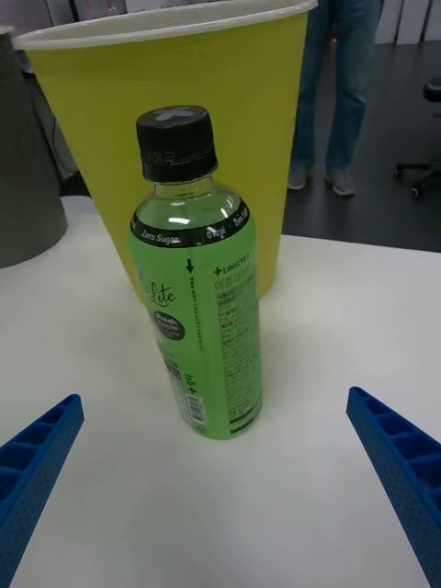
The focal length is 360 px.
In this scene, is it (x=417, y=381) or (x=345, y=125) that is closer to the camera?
(x=417, y=381)

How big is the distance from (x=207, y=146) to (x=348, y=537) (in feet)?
0.709

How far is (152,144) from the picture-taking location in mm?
137

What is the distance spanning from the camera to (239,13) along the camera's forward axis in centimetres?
30.5

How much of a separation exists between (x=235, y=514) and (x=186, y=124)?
212 millimetres

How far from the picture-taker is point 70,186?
100.52 inches

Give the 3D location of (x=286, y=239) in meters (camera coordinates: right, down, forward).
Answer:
(0.084, -0.070, 0.437)

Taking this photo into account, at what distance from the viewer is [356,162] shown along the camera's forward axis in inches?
86.40

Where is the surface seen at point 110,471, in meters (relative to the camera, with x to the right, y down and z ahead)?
(-0.072, 0.119, 0.244)

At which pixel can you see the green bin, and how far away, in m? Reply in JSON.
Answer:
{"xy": [243, 119], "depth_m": 0.225}

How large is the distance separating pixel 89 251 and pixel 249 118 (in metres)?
0.303

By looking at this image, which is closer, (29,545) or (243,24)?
(243,24)

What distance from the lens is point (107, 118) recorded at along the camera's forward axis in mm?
220

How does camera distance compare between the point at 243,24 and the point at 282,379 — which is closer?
the point at 243,24

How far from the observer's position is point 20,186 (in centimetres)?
41.4

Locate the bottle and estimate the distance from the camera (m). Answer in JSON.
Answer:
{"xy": [197, 277], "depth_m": 0.156}

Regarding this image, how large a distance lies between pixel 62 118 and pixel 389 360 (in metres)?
0.301

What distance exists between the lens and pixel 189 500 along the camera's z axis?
0.224m

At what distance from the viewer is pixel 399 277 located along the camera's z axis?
0.360m
